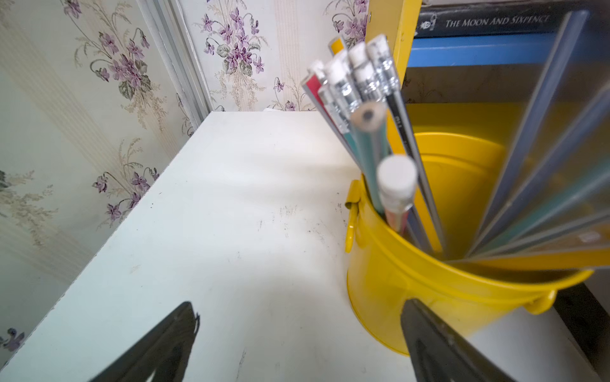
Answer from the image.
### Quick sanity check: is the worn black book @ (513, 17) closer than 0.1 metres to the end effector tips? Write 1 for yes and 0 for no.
0

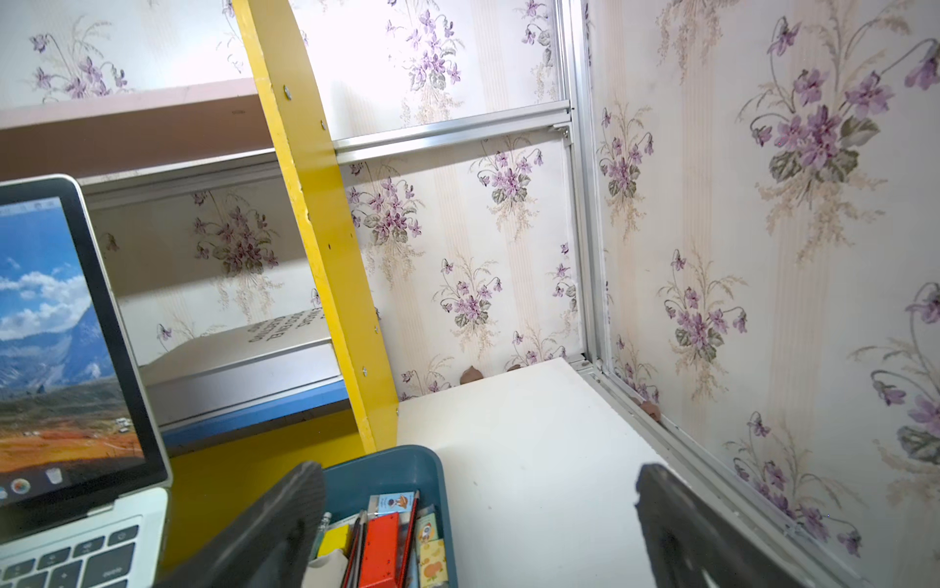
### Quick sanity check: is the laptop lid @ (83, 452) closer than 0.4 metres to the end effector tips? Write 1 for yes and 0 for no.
1

